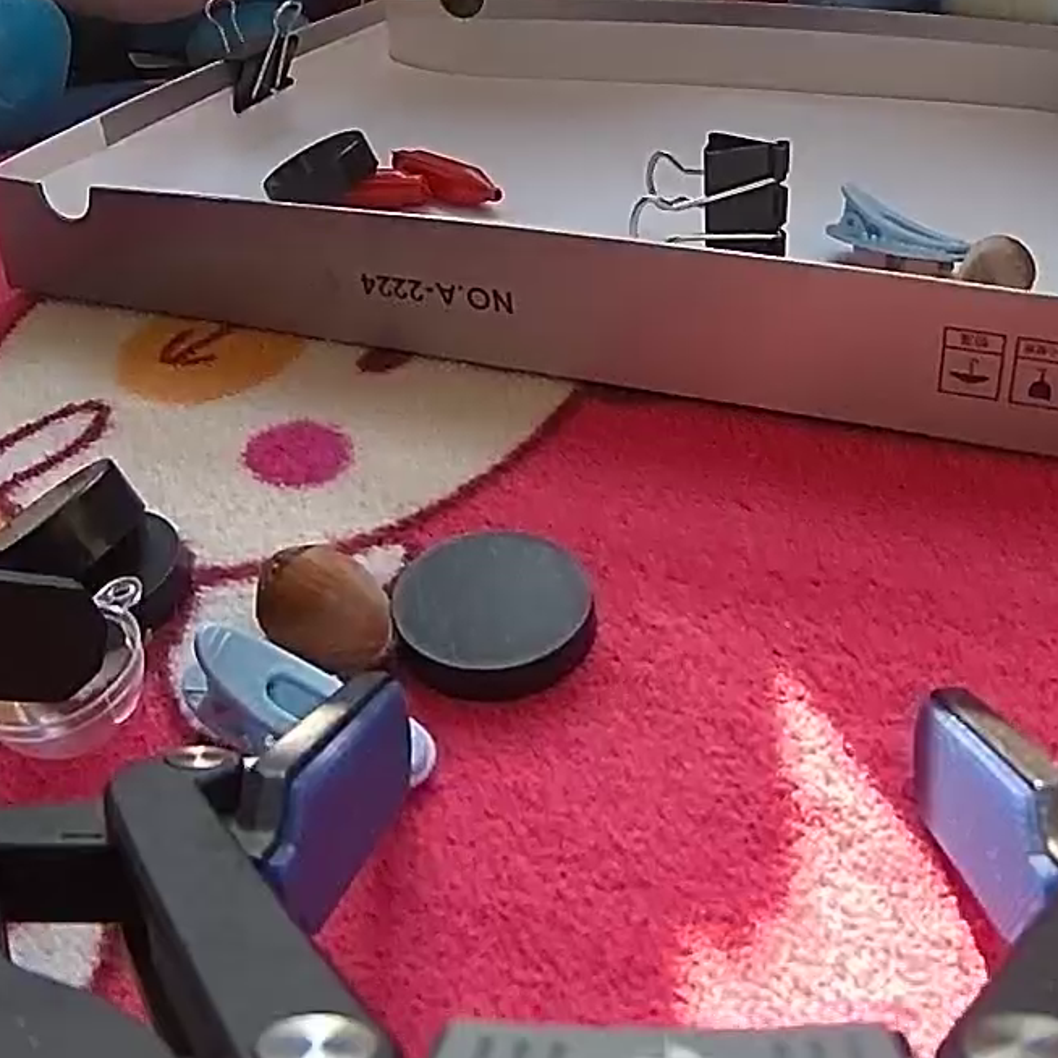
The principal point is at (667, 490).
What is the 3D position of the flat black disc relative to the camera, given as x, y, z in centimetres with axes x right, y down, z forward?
[-2.8, 3.2, 18.7]
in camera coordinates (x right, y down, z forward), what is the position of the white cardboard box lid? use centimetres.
[0.4, -1.4, 23.9]
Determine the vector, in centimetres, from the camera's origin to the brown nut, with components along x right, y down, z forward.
[-5.4, 3.1, 17.8]
